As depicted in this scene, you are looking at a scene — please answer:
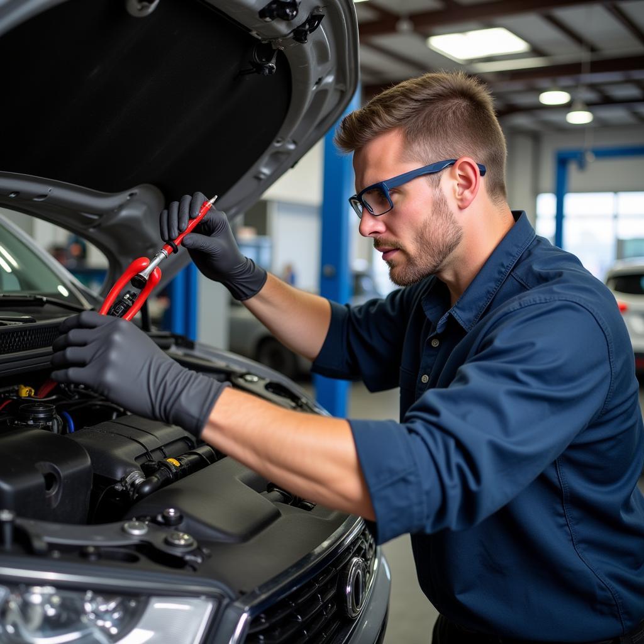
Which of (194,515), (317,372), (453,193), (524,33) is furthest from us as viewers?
(524,33)

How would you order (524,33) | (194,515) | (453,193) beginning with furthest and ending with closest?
(524,33), (453,193), (194,515)

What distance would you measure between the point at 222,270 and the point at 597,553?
1049 millimetres

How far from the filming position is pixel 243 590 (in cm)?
101

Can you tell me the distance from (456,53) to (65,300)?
8.23 meters

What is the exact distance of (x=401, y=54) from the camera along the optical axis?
9.77 metres

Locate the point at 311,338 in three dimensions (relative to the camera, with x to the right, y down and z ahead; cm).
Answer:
(-3, 4, 187)

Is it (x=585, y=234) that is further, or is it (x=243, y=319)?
(x=585, y=234)

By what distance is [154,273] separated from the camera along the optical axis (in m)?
1.53

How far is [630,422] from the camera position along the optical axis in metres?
1.26

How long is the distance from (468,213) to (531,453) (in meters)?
0.56

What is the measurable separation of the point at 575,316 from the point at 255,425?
545 millimetres

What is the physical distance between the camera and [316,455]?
3.24 ft

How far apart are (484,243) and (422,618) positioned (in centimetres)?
163

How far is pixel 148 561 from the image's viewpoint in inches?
38.4

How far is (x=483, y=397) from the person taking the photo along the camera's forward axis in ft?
3.30

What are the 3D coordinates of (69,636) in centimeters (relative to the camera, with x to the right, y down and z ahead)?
(-32, 40, 86)

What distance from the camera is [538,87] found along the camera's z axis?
1112 centimetres

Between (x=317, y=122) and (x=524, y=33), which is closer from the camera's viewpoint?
(x=317, y=122)

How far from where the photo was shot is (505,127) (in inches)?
587

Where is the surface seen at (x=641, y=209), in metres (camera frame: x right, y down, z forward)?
(7.08, -2.49, 15.20)

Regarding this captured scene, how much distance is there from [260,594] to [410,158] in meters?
0.85

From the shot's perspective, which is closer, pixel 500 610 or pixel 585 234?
pixel 500 610
